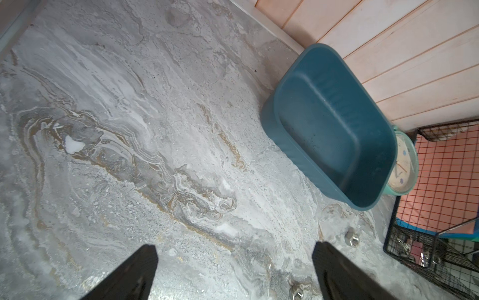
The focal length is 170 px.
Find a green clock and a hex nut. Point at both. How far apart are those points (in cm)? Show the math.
Green clock: pixel (403, 177), depth ≈ 35.2 cm
Hex nut: pixel (351, 238), depth ≈ 32.1 cm
Offset in the image plane ≈ 16.7 cm
Depth offset = 35.2 - 32.1 = 3.1 cm
Straight-line distance = √(offset in the image plane² + depth offset²) = √(16.7² + 3.1²) = 17.0 cm
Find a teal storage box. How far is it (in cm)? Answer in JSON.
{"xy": [323, 120], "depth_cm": 33.2}
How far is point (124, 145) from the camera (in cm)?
22.3
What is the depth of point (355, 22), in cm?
28.2
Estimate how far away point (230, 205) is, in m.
0.262
